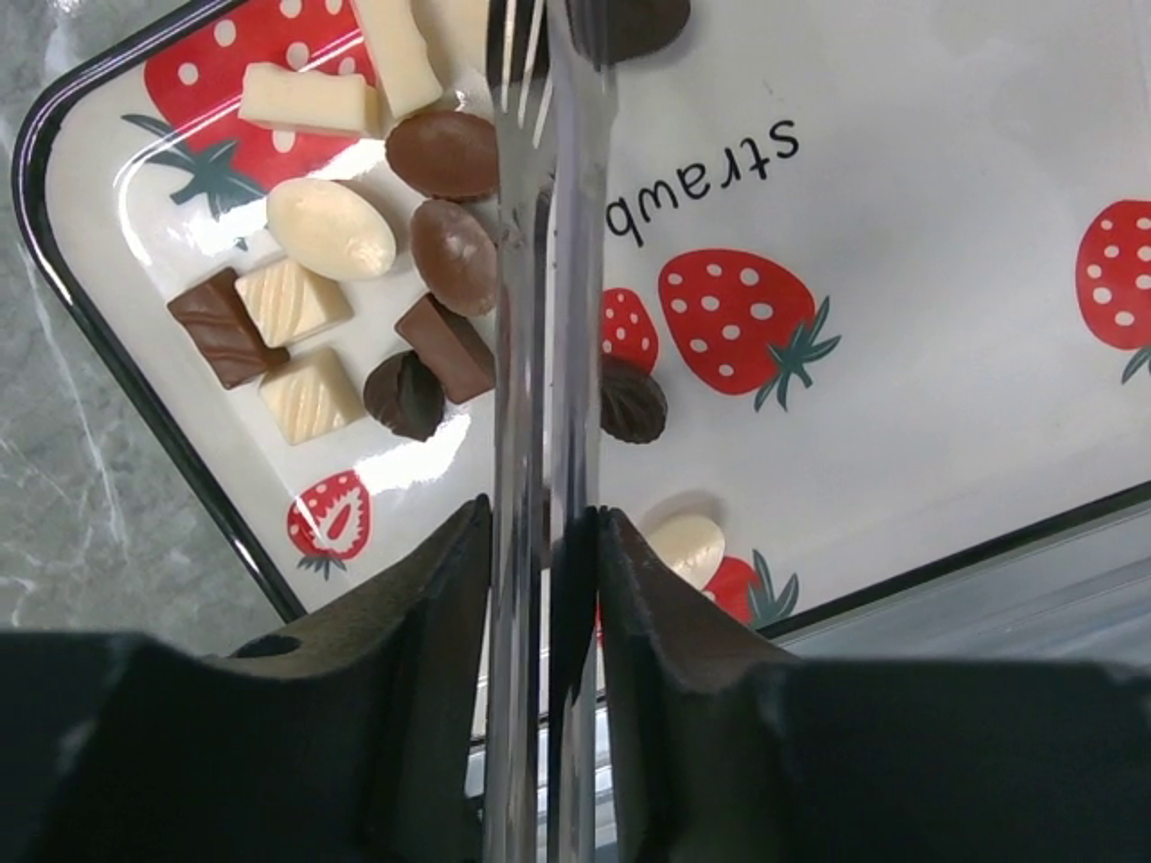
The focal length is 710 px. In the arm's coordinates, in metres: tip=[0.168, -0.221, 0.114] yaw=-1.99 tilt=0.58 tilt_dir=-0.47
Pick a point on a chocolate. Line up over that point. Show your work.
Chocolate: pixel (209, 310)
Where the gripper would land: (545, 519)
Gap right in the image ≈ -0.108 m
Gap up in the image ≈ 0.033 m
Image right, in the arm's axes = (cos(yaw), sin(yaw)) = (cos(-1.99), sin(-1.99)) = (-0.407, -0.913)
Image up, in the arm's axes = (-sin(yaw), cos(yaw)) = (0.913, -0.407)
Move = gap right × image right + gap up × image up = -0.108 × (-0.407, -0.913) + 0.033 × (0.913, -0.407) = (0.074, 0.085) m
Goal = tip + move = (0.168, -0.221) + (0.074, 0.085) = (0.242, -0.136) m
Distance to move = √(0.074² + 0.085²) = 0.113 m
Lined up already (within 0.02 m)? 0.113 ≥ 0.02, so no
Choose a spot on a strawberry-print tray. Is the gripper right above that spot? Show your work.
Strawberry-print tray: pixel (876, 286)
Where the gripper would land: (545, 519)
Gap right in the image ≈ 0.108 m
Gap up in the image ≈ 0.040 m
Image right, in the arm's axes = (cos(yaw), sin(yaw)) = (cos(-1.99), sin(-1.99)) = (-0.407, -0.913)
Image up, in the arm's axes = (-sin(yaw), cos(yaw)) = (0.913, -0.407)
Move = gap right × image right + gap up × image up = 0.108 × (-0.407, -0.913) + 0.040 × (0.913, -0.407) = (-0.007, -0.115) m
Goal = tip + move = (0.168, -0.221) + (-0.007, -0.115) = (0.161, -0.336) m
Distance to move = √((-0.007)² + (-0.115)²) = 0.115 m
Lined up (within 0.02 m)? 0.115 ≥ 0.02, so no
